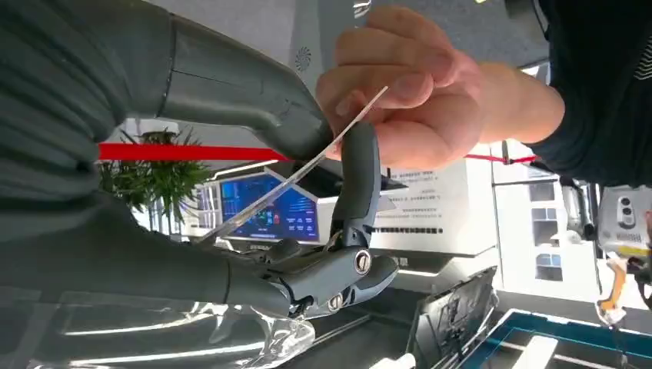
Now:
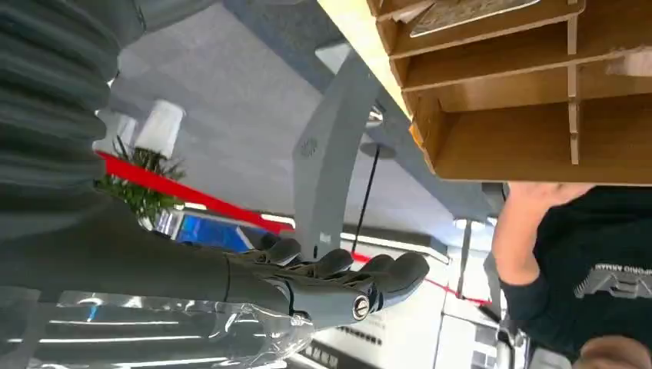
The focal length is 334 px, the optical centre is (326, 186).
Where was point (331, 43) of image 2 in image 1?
out of view
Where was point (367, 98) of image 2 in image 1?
out of view
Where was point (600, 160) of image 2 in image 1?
out of view
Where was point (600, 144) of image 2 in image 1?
out of view
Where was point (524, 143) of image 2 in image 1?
out of view
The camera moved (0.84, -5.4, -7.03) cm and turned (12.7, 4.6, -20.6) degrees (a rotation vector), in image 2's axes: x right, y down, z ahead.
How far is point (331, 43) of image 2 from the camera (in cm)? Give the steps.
In image 1: out of view, so can't triangulate
Depth by eye ≈ 145.7 cm
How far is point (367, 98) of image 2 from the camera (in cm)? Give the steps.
In image 1: out of view, so can't triangulate
Depth by eye ≈ 145.2 cm
